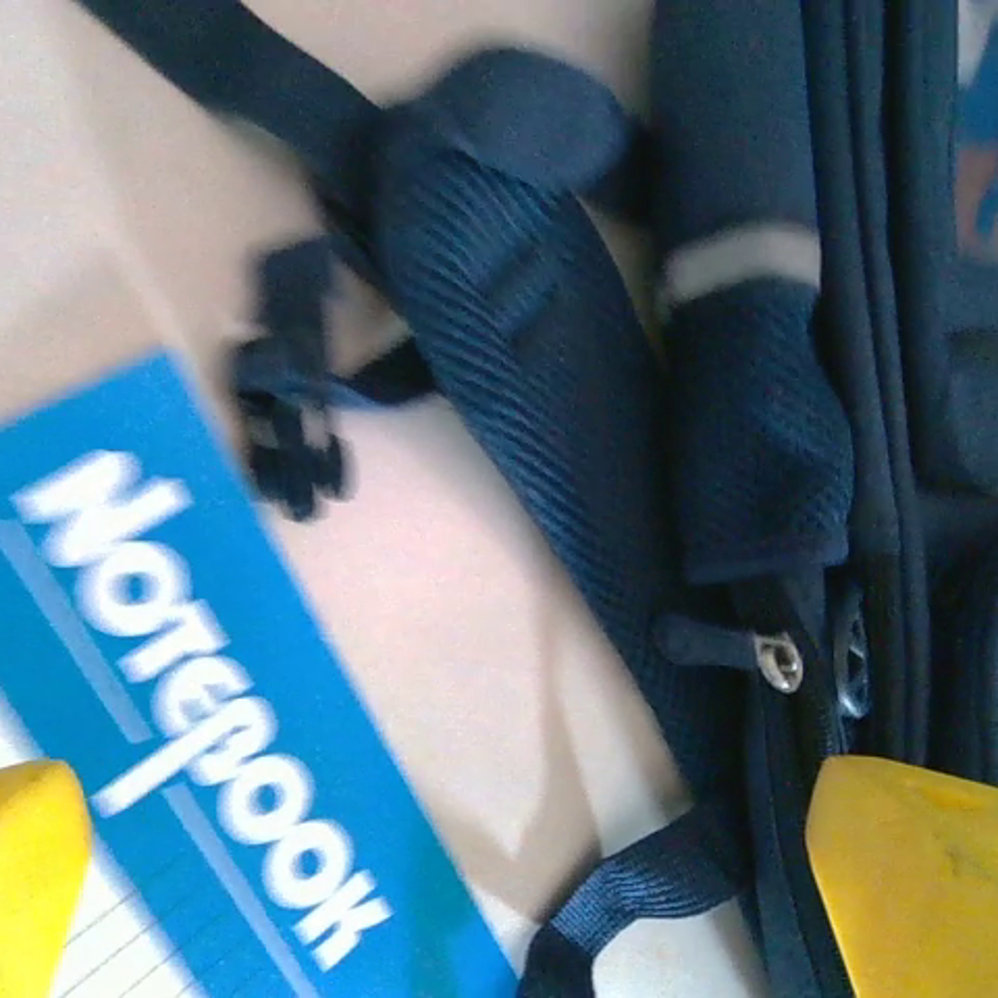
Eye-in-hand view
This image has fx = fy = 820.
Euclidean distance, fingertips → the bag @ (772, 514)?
5.0 inches
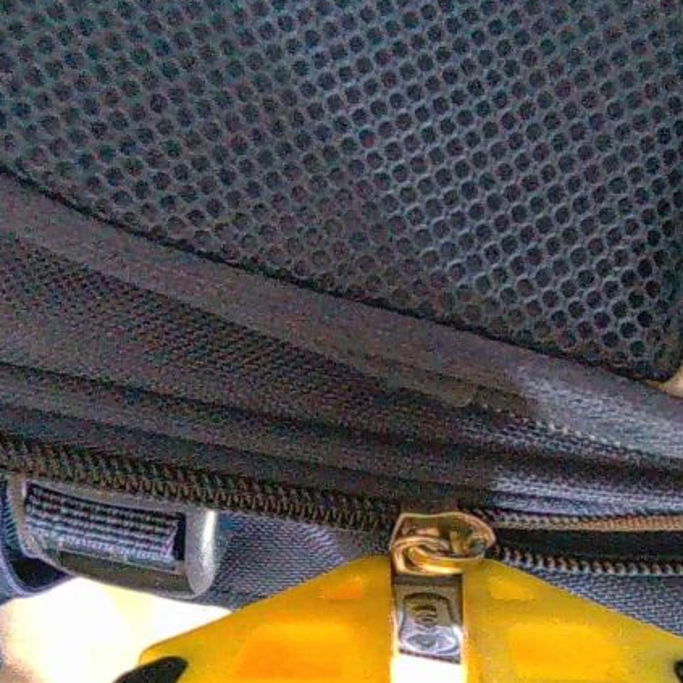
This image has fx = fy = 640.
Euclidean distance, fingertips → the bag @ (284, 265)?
2.1 inches
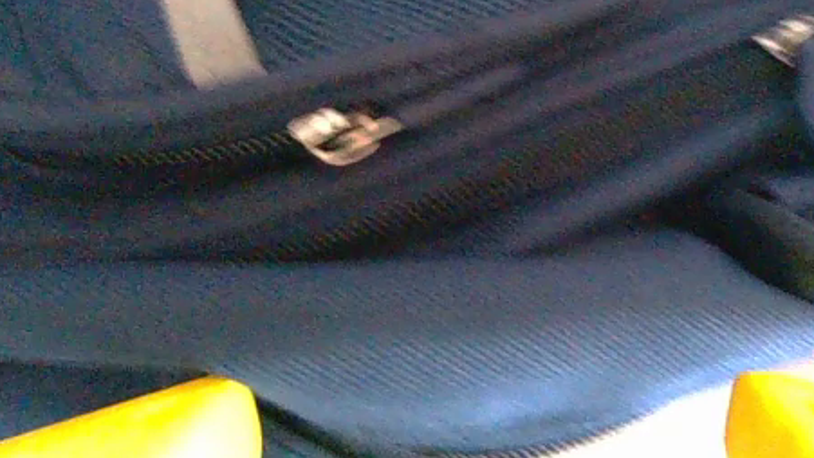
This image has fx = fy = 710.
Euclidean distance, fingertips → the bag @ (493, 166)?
1.5 inches
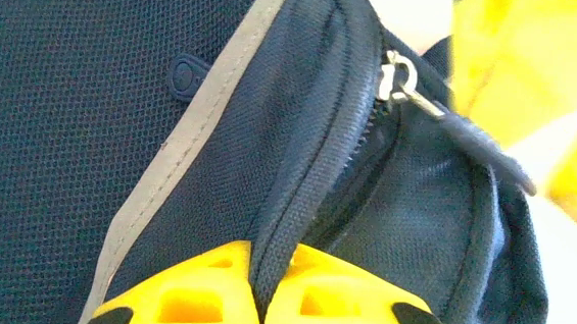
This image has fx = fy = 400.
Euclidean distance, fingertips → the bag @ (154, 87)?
2.6 inches
